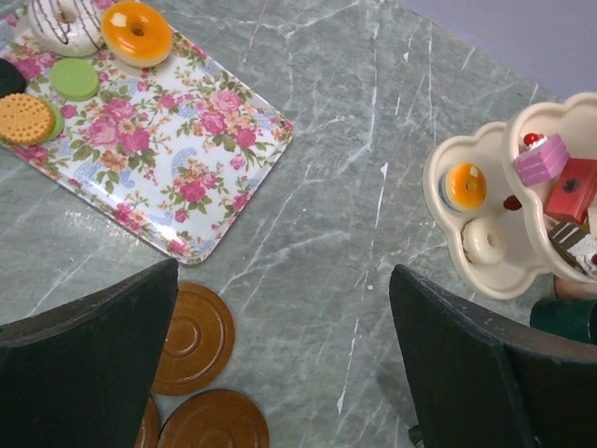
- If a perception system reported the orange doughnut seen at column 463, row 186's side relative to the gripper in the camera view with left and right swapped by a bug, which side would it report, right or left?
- left
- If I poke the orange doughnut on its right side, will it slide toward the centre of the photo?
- yes
